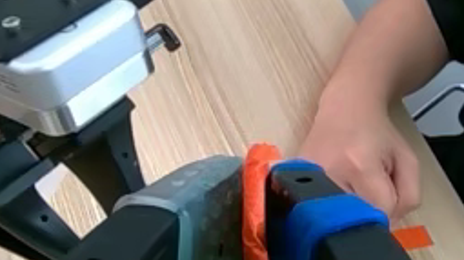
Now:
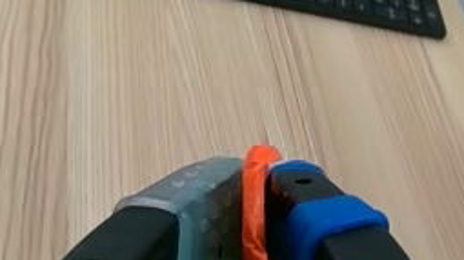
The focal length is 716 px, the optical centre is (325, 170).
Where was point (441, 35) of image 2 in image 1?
out of view
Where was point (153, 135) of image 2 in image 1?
out of view
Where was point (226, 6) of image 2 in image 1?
out of view
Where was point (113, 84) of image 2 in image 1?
out of view
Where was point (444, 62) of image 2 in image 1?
out of view
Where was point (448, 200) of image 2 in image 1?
out of view
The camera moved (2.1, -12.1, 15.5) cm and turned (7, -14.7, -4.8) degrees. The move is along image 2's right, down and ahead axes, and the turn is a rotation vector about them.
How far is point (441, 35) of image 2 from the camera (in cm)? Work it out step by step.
In image 1: out of view, so can't triangulate
Estimated depth ≈ 68.3 cm
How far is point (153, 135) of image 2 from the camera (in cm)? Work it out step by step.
In image 1: out of view, so can't triangulate
Estimated depth ≈ 48.4 cm
